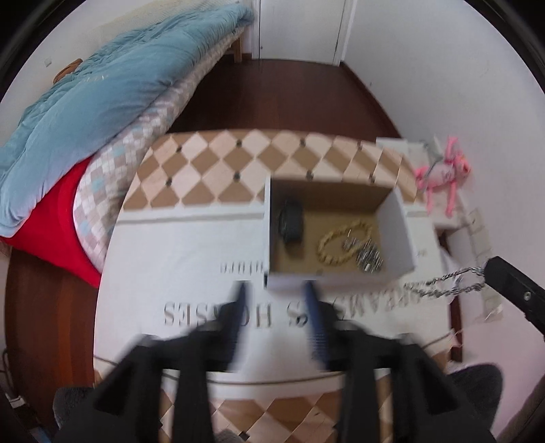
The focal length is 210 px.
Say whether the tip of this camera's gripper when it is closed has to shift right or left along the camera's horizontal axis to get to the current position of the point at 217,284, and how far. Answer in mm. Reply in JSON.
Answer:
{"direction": "left", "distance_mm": 71}

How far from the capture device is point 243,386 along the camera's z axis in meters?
0.198

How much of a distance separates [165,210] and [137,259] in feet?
0.288

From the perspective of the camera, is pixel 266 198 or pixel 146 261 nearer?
pixel 266 198

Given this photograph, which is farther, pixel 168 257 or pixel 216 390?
pixel 168 257

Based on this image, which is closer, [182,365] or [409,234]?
[182,365]

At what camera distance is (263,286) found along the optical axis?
25.7cm

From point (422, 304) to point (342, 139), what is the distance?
13.50 inches

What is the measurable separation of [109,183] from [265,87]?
142.3 cm

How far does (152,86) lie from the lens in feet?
1.168

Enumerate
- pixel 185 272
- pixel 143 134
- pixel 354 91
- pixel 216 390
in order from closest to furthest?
pixel 216 390, pixel 185 272, pixel 143 134, pixel 354 91

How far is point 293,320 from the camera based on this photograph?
239 mm

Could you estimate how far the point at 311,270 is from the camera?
267mm

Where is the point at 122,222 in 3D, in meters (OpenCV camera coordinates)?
(-0.255, -0.015, 0.283)

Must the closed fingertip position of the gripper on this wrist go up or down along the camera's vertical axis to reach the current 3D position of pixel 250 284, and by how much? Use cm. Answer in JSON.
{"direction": "down", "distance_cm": 3.2}

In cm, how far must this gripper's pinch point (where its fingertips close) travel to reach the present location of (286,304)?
13.1

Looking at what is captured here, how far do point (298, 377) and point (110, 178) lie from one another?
464mm

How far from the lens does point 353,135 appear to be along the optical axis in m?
1.089

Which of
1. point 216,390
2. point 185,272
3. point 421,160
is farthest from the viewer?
point 421,160

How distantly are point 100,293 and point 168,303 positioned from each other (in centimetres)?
12.9

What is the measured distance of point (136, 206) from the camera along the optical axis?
0.975ft

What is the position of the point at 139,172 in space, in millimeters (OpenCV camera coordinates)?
(-258, -113, 329)

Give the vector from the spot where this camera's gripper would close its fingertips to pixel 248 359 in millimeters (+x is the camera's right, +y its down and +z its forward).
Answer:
(-30, 118, 85)

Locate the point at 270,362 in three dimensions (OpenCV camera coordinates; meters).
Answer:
(-0.004, 0.156, 0.214)

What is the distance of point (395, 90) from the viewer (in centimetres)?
93.4

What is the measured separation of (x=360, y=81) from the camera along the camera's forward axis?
1.350 m

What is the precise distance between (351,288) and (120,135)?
552 mm
